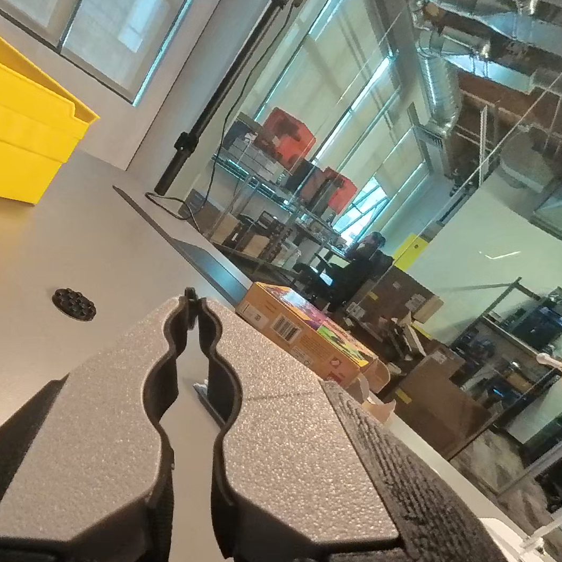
whether the surface at 152,55 is farther from the viewer than the surface at 142,486
Answer yes or no.
yes
For this image, is the surface at 27,427 less than 0.5 ft away from the camera? Answer yes or no.
yes
Camera-to-surface at 484,422 range in feet? No need to be exact.
9 ft
Which is nearer to the camera, would you say: the surface at 481,551 or the surface at 151,182?
the surface at 481,551
Report the depth value at the surface at 556,348. (Unit: feet) No need to be exact.
18 ft
If you measured straight from the surface at 27,427 to the surface at 556,348 with a ruler, what would you get in feet? No need to be exact.
21 ft
Give the 3D distance separating the surface at 142,486 and the surface at 152,55. (Unit: feet) No need to be exact.
12 ft
How far apart are the surface at 481,551 and the surface at 484,422 in real space, point to point in feet? No need to be exact.
10 ft
